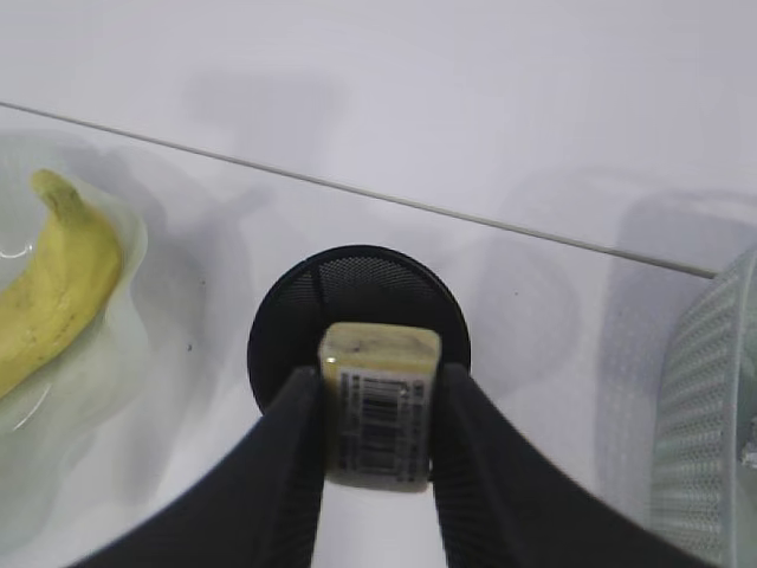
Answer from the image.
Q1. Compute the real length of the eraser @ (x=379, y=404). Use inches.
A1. around 1.3 inches

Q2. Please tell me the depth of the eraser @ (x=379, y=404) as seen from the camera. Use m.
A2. Estimated at 0.107 meters.

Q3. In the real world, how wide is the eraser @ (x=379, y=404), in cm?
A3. About 1.9 centimeters.

